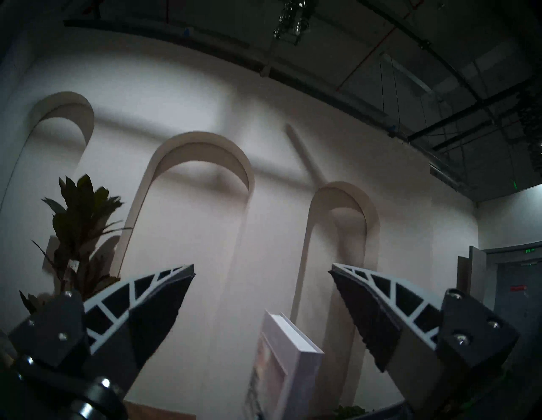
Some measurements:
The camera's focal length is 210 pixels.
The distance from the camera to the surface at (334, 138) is 200.2 centimeters.
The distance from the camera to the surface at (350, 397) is 151.7 centimeters.
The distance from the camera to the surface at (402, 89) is 359.1 centimeters.
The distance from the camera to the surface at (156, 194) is 156.0 centimeters.
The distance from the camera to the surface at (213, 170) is 174.3 centimeters.
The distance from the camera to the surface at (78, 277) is 102.7 centimeters.
